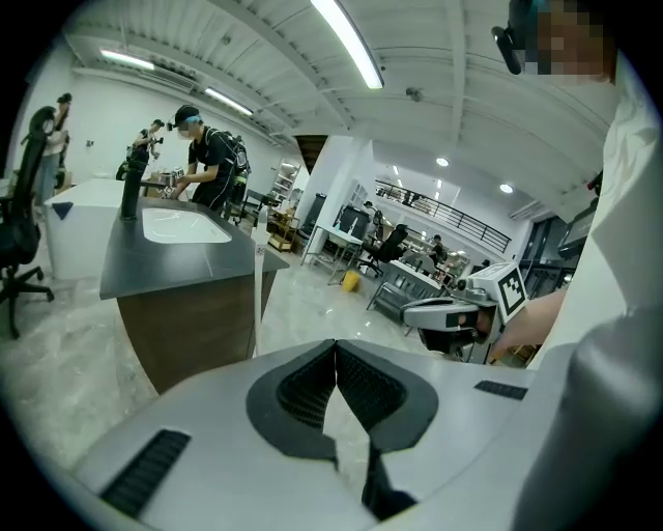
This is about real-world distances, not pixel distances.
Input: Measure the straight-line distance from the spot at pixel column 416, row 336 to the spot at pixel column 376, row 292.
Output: 0.86 metres
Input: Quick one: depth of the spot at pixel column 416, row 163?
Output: 4.23 metres
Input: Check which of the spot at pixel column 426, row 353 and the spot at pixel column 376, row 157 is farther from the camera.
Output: the spot at pixel column 376, row 157
